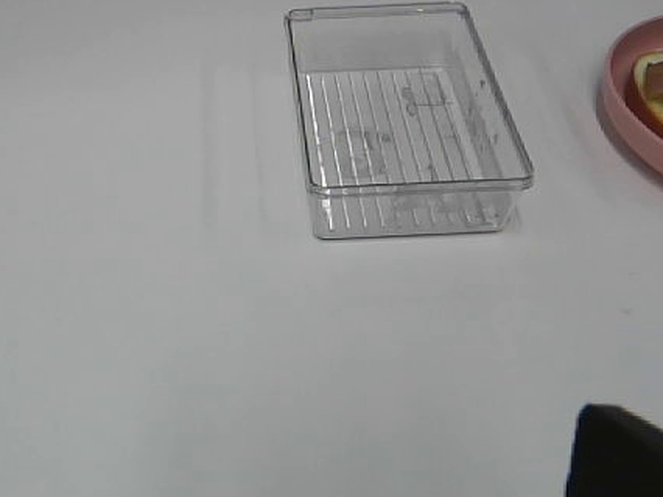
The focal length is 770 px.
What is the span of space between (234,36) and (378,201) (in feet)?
0.786

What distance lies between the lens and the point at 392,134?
1.819 ft

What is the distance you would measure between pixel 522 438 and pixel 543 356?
0.182 ft

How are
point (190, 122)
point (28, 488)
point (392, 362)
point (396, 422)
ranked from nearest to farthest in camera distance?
1. point (28, 488)
2. point (396, 422)
3. point (392, 362)
4. point (190, 122)

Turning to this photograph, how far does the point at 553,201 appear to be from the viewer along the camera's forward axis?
520 millimetres

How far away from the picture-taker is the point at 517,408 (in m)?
0.413

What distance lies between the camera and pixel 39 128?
0.536 m

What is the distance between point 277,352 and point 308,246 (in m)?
0.082

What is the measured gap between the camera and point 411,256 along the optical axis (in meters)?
0.480

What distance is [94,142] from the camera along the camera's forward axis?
52.9 centimetres

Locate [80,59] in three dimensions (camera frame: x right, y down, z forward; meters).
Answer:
(-0.196, -0.147, 0.591)

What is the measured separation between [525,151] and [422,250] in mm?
84

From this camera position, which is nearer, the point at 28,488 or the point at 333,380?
the point at 28,488

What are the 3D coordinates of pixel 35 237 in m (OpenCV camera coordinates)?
(-0.185, -0.007, 0.467)

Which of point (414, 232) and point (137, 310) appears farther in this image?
point (414, 232)

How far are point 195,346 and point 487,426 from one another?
161 millimetres

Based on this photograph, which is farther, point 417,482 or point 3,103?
point 3,103

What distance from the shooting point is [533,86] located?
0.601 metres

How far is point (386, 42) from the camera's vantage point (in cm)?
59.0

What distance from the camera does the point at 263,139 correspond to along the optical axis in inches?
21.40

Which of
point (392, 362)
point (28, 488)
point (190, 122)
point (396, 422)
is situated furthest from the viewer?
point (190, 122)

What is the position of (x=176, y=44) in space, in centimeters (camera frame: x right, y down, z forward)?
(-12.4, -16.4, 61.2)

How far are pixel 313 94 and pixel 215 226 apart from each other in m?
0.152
